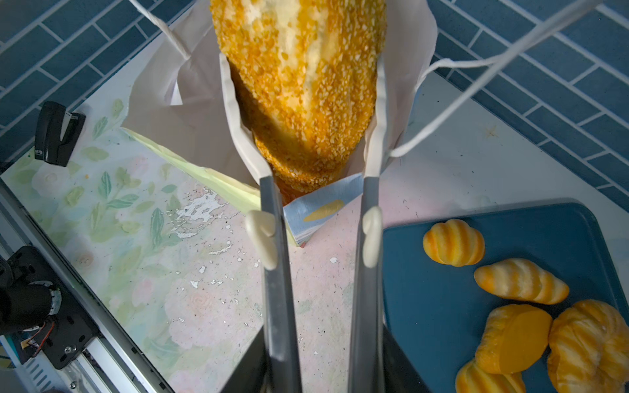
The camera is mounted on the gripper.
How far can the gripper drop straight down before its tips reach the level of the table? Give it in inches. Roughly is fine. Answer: roughly 11 in
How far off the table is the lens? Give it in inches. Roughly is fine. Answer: roughly 15 in
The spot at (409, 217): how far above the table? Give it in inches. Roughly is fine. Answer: roughly 0 in
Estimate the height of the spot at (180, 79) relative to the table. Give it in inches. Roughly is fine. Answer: roughly 10 in
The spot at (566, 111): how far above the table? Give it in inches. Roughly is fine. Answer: roughly 2 in
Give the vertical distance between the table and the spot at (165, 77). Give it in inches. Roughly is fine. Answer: roughly 10 in
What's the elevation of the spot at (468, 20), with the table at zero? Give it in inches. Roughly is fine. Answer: roughly 4 in
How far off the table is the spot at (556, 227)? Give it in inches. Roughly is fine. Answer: roughly 0 in
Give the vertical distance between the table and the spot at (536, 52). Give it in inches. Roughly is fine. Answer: roughly 4 in
